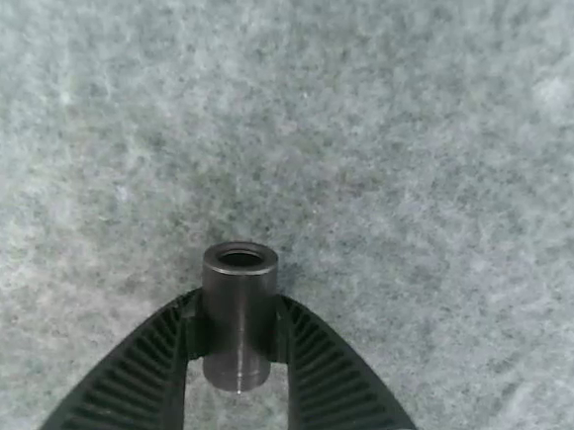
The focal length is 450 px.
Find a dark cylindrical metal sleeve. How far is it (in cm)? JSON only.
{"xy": [239, 297], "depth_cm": 10.7}
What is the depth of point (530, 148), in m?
0.12
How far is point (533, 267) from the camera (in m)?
0.12
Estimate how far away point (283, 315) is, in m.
0.11
